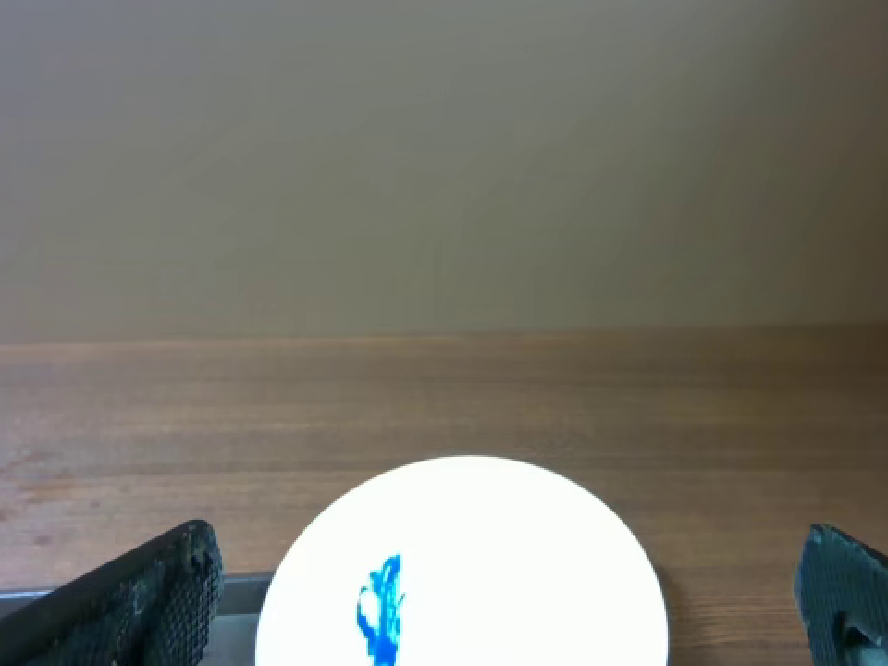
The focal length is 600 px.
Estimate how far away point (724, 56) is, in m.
0.538
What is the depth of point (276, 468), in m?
0.420
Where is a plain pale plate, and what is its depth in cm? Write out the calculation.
Location: (528, 581)
Edge pixels: (283, 561), (648, 561)
Span in the image = 648 - 283 = 365 px
True span ~ 17.6 cm
Distance = focal length * true span / span in the image = 600 * 17.6 / 365 = 28.9 cm
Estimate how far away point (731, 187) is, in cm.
59.3
